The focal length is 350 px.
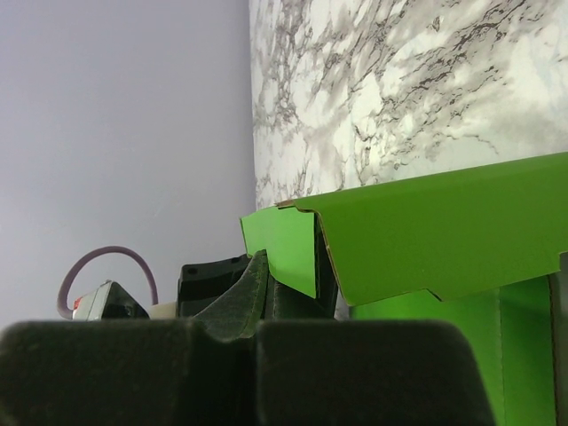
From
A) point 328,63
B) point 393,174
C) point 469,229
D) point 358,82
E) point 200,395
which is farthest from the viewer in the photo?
point 328,63

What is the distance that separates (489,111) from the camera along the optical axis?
12.7cm

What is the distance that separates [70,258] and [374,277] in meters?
0.78

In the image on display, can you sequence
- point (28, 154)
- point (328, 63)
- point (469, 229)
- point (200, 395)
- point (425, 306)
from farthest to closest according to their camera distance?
point (28, 154) → point (328, 63) → point (425, 306) → point (469, 229) → point (200, 395)

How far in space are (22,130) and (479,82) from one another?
0.81 meters

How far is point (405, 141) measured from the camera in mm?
183

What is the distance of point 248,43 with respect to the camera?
765mm

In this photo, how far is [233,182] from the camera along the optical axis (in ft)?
2.53

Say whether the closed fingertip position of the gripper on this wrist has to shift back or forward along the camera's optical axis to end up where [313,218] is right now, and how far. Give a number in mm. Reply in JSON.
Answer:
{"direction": "back", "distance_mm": 60}

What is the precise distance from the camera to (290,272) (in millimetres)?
106

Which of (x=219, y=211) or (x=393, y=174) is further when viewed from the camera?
(x=219, y=211)

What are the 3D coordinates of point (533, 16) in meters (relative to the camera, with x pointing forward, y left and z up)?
(0.109, -0.078, 0.063)

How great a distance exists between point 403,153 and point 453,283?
11.5 cm

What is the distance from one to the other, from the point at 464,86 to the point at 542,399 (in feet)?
0.38

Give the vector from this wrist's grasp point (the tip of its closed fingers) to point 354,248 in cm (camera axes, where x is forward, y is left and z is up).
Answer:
(-6.6, -2.2, 1.2)

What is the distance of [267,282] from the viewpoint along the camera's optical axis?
0.357 feet

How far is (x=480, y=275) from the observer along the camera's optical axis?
85 mm

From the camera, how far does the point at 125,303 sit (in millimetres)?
229

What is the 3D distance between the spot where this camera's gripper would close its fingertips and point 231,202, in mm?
635

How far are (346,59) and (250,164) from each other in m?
0.54

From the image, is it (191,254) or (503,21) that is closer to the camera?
(503,21)

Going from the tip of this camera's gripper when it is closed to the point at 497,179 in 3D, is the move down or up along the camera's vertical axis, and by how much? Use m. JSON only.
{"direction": "up", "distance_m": 0.029}

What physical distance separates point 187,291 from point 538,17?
231 millimetres

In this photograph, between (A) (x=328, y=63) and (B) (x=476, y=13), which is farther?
(A) (x=328, y=63)

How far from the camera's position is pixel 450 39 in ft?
0.48

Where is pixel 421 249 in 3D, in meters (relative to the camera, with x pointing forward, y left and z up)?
(0.085, -0.033, -0.009)

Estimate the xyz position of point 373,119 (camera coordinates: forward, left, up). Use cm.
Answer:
(21.6, -5.4, 5.9)
